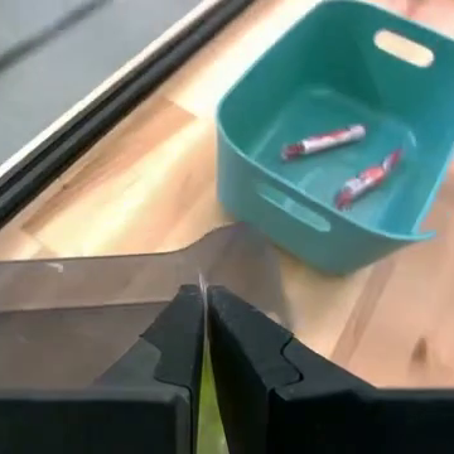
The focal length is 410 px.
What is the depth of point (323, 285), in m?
0.280
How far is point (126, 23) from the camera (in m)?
1.767
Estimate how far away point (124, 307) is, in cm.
26.1
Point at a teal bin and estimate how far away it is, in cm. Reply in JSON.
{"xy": [278, 207], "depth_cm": 24.6}
